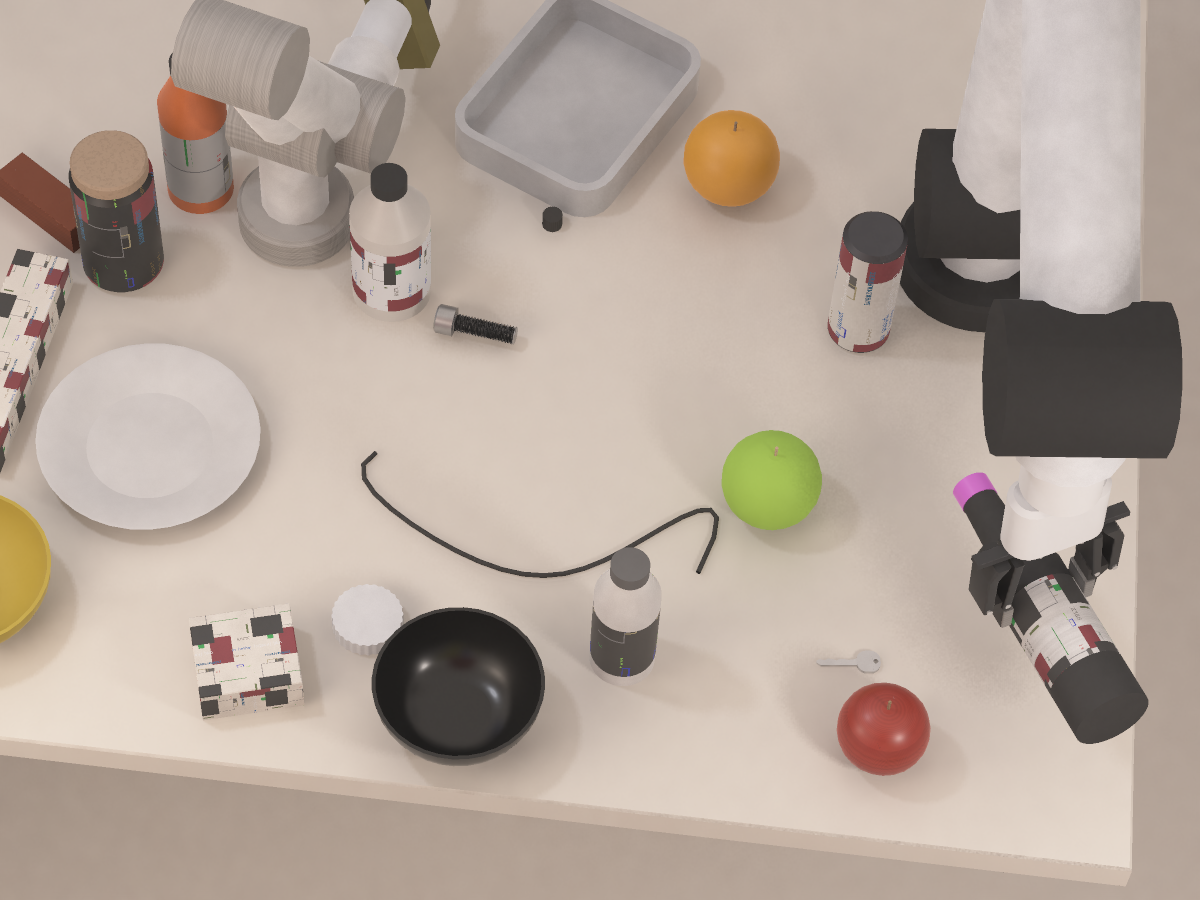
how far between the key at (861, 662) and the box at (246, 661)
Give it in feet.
1.6 ft.
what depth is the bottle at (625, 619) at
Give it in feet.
7.9 ft.
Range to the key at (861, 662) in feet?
8.2 ft.
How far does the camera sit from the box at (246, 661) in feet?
8.0 ft.
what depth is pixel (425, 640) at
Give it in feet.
8.1 ft.
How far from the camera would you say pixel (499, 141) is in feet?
9.1 ft.
